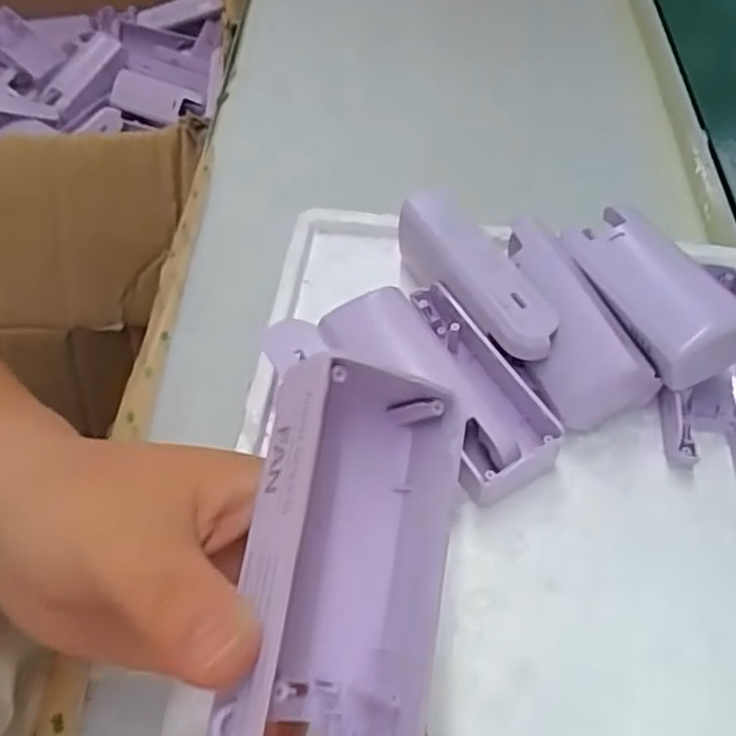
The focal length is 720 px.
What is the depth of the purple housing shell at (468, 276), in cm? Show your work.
Endpoints: (400, 213), (551, 344)
Actual size ≈ 9.4 cm
Apparent size = √((551 - 400)² + (344 - 213)²) = 200 px
Depth = focal length × actual size / apparent size = 720 × 9.4 / 200 = 33.8 cm
